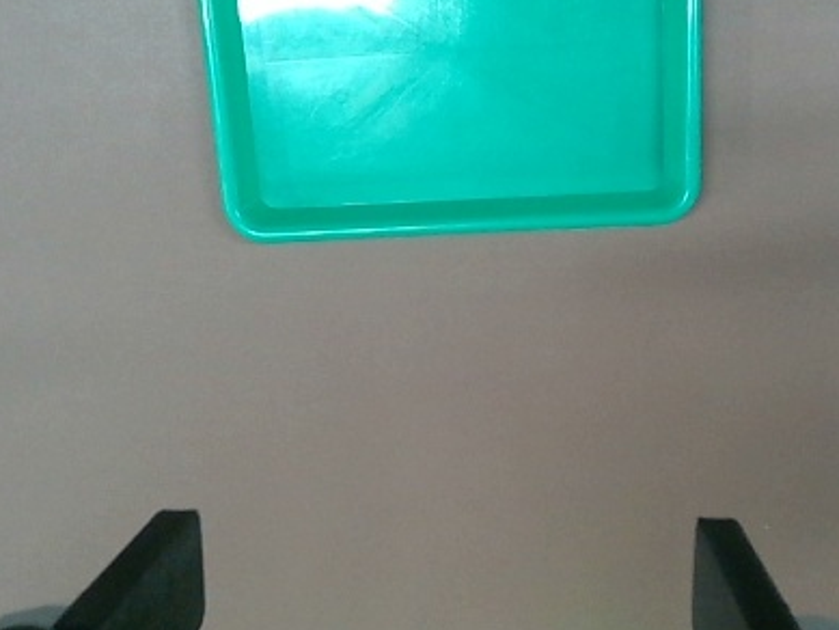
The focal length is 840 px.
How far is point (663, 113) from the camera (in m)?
0.600
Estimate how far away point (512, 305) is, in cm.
63.3
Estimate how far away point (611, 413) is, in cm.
65.4
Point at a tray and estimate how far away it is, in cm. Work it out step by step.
Location: (456, 37)
Endpoints: (206, 55), (701, 32)
Apparent size = sqrt((701 - 206)^2 + (55 - 32)^2) = 496 px
Actual size: about 33.9 cm
Distance from the camera = focal length * actual size / apparent size = 840 * 33.9 / 496 = 57.4 cm
